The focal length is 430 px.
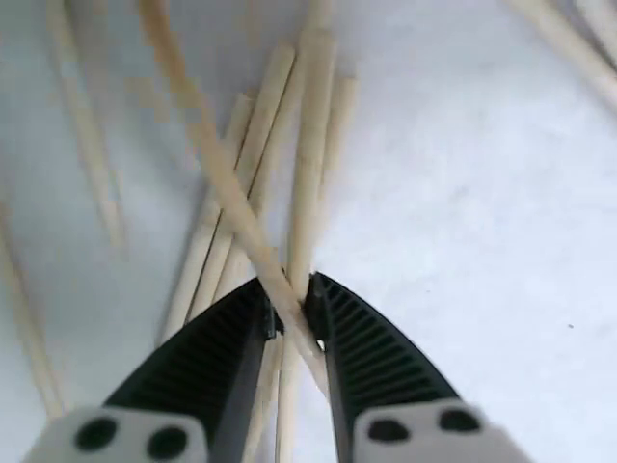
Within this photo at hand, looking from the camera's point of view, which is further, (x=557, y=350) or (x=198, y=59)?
(x=557, y=350)

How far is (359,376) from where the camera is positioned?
9.4 centimetres

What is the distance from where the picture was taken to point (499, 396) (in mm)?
166

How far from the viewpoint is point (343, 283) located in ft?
0.48

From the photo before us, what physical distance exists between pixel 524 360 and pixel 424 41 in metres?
0.12

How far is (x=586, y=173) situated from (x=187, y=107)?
4.57 inches

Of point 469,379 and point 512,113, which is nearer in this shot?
point 512,113

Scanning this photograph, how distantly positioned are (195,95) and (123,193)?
3.9 centimetres

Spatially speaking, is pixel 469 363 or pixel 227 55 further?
pixel 469 363

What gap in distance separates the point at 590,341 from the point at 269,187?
12.5cm

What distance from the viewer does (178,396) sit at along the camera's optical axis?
85 millimetres

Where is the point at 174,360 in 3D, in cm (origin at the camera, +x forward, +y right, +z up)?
(9.6, -3.1, -2.8)

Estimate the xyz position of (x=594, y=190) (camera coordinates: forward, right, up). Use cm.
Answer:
(12.9, 8.2, 1.2)

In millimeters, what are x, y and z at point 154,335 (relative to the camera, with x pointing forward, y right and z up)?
(158, -59, -37)

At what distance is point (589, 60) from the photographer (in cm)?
11.3

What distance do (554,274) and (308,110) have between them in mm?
95

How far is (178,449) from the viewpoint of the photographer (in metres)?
0.07

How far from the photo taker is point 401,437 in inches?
2.90

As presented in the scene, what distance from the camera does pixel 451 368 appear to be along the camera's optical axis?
0.16m

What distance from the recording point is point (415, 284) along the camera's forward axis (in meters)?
0.14
